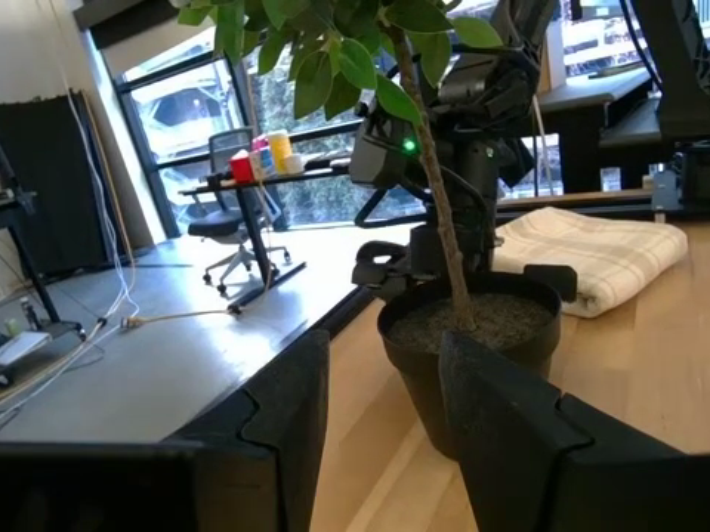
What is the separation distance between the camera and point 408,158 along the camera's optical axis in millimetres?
383

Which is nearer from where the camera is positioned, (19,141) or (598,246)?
(598,246)

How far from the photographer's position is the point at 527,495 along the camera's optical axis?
68 mm

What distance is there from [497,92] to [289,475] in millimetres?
399

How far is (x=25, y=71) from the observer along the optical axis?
3915 millimetres

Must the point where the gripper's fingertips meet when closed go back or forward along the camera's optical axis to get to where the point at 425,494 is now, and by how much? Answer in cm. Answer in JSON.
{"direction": "forward", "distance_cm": 20.0}

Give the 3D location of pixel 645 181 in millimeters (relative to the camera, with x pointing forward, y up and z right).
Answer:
(803, 141, 483)

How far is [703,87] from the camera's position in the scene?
559 millimetres

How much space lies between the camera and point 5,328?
294.3cm

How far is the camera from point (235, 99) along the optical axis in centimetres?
404.1

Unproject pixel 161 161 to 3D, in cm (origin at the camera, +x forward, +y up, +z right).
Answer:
(449.9, 98.8, -183.5)

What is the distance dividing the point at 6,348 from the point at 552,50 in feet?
10.388

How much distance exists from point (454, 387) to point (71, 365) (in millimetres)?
3087

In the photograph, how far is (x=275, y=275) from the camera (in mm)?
3297

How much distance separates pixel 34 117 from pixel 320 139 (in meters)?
2.453

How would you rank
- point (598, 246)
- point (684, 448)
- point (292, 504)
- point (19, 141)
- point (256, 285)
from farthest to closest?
point (19, 141) → point (256, 285) → point (598, 246) → point (684, 448) → point (292, 504)

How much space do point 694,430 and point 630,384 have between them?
5.7cm

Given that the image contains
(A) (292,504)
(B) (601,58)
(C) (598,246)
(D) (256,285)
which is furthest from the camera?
(D) (256,285)

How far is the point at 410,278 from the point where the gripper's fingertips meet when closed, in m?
0.321

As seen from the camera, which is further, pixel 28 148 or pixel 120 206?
pixel 120 206

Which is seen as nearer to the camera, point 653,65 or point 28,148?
point 653,65

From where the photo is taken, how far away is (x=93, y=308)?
3.546m

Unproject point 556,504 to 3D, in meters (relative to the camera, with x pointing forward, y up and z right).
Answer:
(0.061, -0.030, 0.026)

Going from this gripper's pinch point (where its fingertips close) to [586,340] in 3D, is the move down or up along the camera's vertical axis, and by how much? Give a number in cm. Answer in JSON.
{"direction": "down", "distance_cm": 4.7}

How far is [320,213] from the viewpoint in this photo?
156.33 inches

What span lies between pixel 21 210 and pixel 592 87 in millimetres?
2923

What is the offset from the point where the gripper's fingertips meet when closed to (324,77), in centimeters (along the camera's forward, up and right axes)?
(11.6, 10.9, -2.2)
